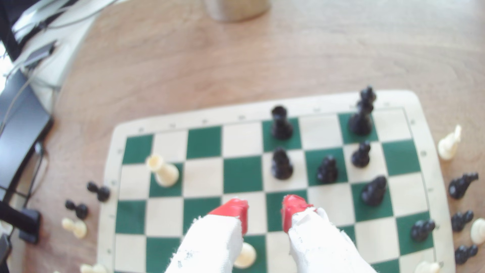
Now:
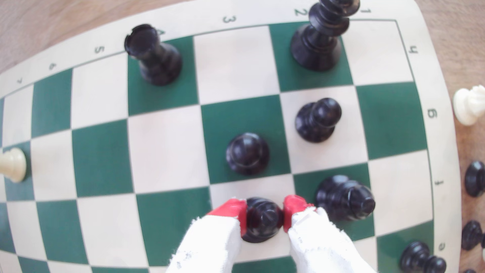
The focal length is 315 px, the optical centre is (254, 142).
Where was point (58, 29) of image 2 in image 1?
[206, 100]
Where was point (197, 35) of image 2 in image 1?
[301, 116]
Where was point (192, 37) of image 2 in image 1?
[298, 117]
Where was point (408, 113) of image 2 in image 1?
[409, 154]
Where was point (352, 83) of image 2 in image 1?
[378, 140]
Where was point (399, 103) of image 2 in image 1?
[404, 149]
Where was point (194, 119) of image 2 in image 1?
[300, 157]
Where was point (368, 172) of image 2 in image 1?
[388, 183]
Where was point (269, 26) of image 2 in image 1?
[337, 114]
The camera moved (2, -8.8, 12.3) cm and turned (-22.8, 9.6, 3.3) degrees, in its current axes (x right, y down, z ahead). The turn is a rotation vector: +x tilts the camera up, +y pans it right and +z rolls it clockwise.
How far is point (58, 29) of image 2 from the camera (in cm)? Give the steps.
Match in image 1: (206, 100)
Lens distortion: too large to triangulate
Estimated depth ≈ 15.0 cm
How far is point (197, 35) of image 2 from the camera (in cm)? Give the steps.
Match in image 1: (301, 116)
Lens distortion: too large to triangulate
Estimated depth ≈ 14.8 cm
